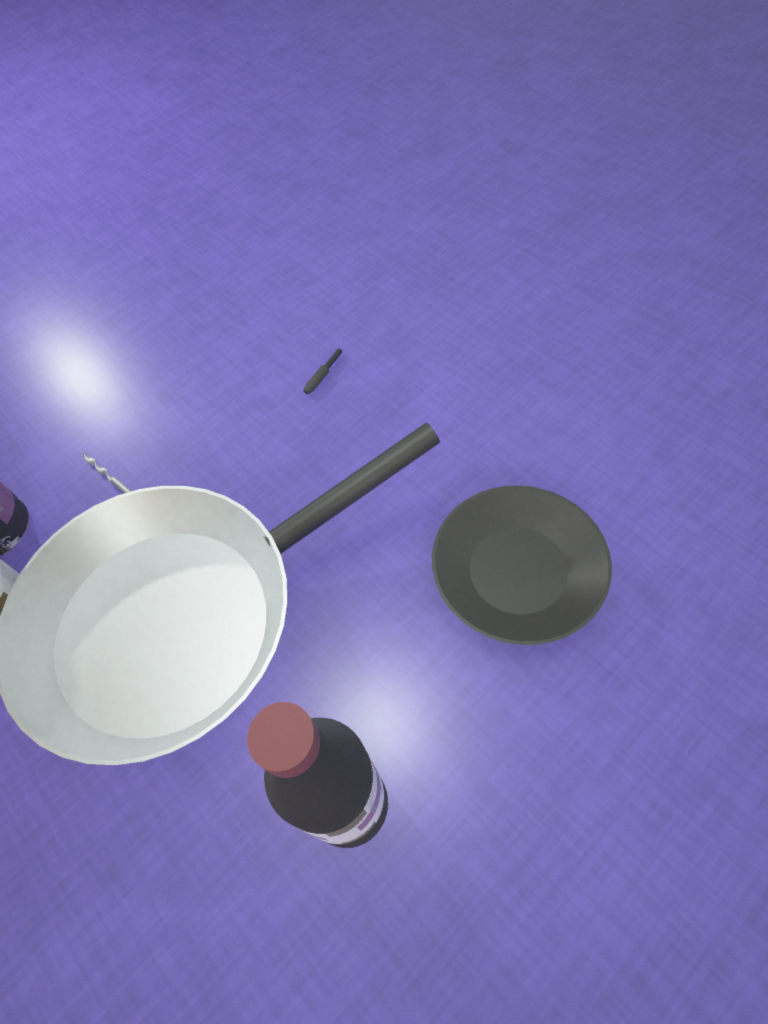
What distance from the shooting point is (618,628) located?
0.541m

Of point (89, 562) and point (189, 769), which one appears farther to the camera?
point (89, 562)

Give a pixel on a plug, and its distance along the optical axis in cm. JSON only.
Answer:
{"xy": [321, 373], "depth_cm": 69.9}

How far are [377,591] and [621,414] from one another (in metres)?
0.301

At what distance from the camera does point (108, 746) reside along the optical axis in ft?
1.659

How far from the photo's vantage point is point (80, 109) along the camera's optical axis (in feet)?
3.412

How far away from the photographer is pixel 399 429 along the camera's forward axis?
665 mm

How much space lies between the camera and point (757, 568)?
21.96 inches

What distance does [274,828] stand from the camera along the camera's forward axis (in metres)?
0.487

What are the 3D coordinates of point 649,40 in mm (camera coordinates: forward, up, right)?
(1002, 716, 403)

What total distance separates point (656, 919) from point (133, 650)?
0.441 m

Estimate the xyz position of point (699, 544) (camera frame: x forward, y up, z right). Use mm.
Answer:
(573, -28, 274)

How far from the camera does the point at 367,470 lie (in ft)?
1.856

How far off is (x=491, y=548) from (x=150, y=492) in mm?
311

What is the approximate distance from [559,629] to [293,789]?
10.82 inches

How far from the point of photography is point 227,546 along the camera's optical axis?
1.993 ft

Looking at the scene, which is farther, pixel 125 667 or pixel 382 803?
pixel 125 667
